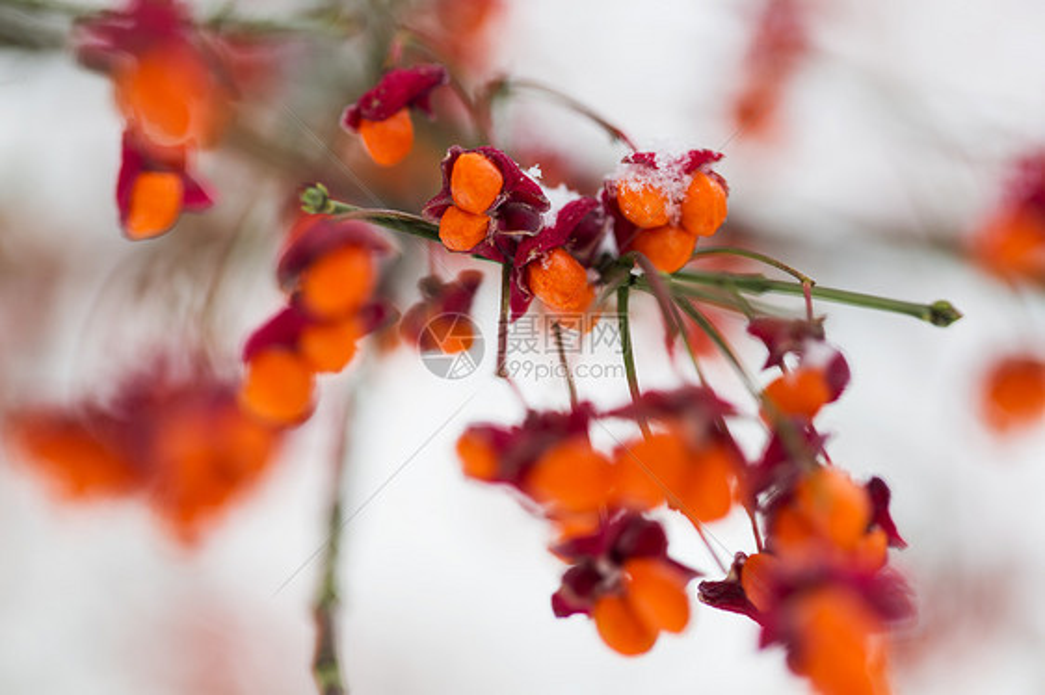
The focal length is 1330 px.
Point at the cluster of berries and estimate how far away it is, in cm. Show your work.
Position in the image: (153, 446)
Edges: (8, 439), (276, 450)
Span in pixels = √((276 - 8)² + (450 - 439)²) = 268 px
Actual span ≈ 2.9 cm
Distance from the camera = focal length × actual span / span in pixels = 1330 × 2.9 / 268 = 14.4 cm
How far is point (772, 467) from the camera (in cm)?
8.9
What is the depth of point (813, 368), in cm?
9.1
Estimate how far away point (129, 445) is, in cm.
14.7
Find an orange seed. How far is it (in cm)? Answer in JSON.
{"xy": [571, 476], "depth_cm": 9.7}
